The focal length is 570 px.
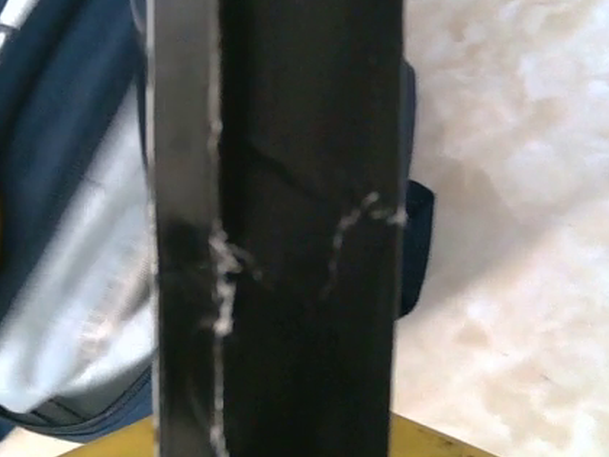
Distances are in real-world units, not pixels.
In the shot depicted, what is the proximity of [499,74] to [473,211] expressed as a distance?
0.235 ft

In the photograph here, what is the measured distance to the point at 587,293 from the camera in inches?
9.91

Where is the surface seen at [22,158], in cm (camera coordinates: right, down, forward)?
(-10.6, -2.6, 20.7)

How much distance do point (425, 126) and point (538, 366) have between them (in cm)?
12.7

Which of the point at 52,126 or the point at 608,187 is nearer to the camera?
the point at 52,126

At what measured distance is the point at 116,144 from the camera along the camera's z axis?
0.655 ft

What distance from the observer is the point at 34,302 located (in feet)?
0.67

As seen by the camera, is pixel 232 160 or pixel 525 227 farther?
pixel 525 227

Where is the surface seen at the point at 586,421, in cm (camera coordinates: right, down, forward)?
(11.5, 7.9, 24.1)

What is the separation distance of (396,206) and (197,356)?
23mm

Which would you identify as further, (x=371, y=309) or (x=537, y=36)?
(x=537, y=36)

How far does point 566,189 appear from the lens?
0.869ft

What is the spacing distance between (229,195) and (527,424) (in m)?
0.24

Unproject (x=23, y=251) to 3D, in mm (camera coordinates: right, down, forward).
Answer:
(-102, 8, 201)

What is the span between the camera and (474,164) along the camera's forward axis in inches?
11.18

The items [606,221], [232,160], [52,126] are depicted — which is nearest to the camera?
[232,160]

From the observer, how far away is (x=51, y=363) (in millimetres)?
216

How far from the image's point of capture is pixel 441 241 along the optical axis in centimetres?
28.2

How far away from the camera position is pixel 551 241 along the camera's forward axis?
10.32 inches

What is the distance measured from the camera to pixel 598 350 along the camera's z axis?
245 millimetres

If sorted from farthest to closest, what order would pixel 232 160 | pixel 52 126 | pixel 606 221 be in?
pixel 606 221 > pixel 52 126 > pixel 232 160

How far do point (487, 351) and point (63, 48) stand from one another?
0.721ft

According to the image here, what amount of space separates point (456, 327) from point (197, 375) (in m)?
0.23
